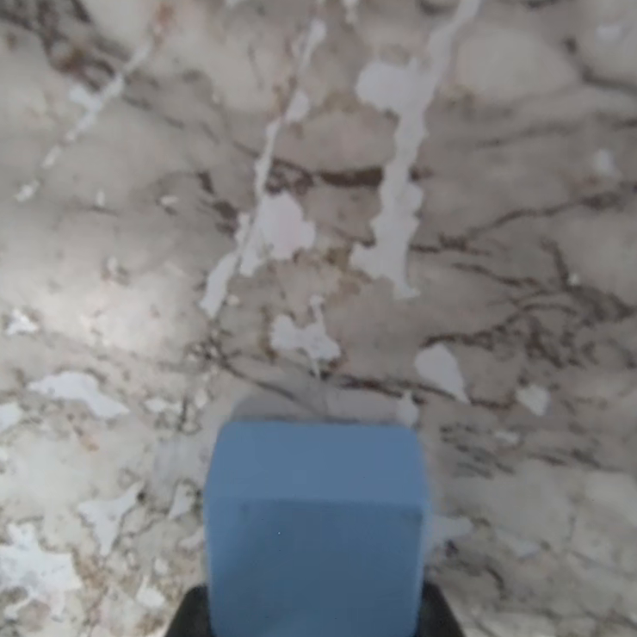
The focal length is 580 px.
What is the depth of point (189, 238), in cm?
7.7
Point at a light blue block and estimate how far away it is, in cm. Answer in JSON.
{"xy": [318, 497], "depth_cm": 7.4}
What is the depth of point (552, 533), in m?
0.091
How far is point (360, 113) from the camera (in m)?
0.069
